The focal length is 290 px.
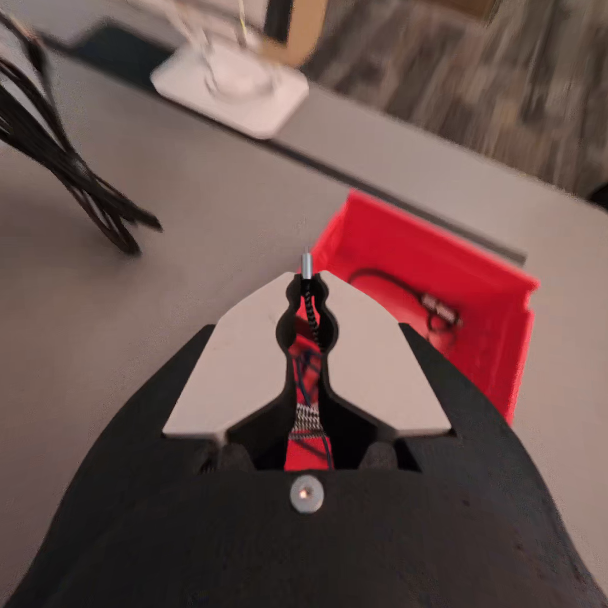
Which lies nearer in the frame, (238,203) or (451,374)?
(451,374)

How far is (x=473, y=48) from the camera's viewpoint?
1.79 metres

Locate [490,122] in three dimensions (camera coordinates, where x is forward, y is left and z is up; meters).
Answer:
(1.549, -1.045, 1.021)

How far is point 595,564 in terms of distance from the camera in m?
0.31

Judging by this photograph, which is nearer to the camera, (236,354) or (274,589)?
(274,589)

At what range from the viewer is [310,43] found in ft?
1.01

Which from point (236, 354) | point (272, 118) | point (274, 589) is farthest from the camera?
point (272, 118)

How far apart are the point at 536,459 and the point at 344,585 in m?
0.41

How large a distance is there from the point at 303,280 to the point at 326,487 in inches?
3.70

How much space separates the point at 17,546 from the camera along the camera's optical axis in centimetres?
27.0

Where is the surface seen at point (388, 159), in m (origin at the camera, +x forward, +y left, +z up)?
(0.455, -0.138, 0.235)

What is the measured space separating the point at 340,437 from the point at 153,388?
0.163ft

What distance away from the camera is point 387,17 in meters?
1.84

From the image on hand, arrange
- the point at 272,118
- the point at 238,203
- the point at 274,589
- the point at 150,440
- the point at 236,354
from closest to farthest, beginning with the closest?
the point at 274,589
the point at 150,440
the point at 236,354
the point at 238,203
the point at 272,118

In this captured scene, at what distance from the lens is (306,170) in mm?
435

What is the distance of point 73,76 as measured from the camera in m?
0.46

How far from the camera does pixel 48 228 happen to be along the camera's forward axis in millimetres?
371

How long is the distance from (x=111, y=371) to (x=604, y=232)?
0.72 meters

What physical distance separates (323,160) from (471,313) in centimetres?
31.1

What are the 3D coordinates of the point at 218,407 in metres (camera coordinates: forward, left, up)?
(0.071, 0.020, -0.024)

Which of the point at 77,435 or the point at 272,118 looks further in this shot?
the point at 272,118

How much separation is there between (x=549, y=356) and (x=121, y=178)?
0.62 m

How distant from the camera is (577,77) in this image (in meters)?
1.76
